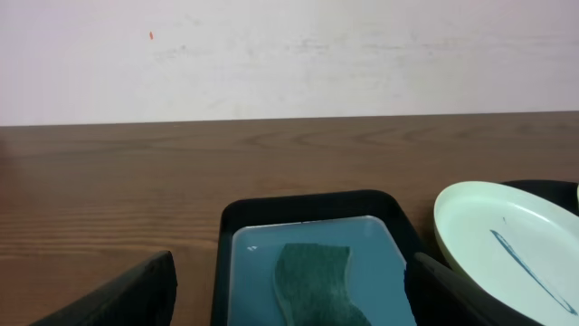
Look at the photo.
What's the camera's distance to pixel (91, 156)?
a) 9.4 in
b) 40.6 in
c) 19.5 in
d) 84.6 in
c
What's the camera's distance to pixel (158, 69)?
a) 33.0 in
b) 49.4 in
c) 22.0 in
c
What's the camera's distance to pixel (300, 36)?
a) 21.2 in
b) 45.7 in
a
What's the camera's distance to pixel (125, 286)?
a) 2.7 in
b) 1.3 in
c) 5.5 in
a
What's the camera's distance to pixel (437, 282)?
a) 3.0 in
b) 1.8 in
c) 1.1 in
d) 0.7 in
a
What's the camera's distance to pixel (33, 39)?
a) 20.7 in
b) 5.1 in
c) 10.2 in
a
